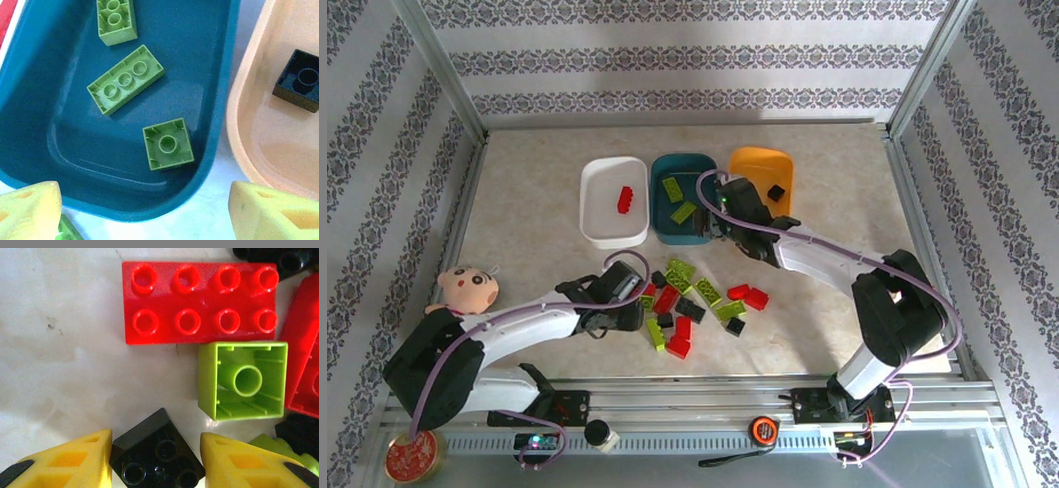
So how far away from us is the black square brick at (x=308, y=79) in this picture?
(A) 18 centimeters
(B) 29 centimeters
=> A
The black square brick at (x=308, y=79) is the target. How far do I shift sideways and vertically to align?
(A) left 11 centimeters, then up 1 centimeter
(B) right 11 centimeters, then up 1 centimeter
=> B
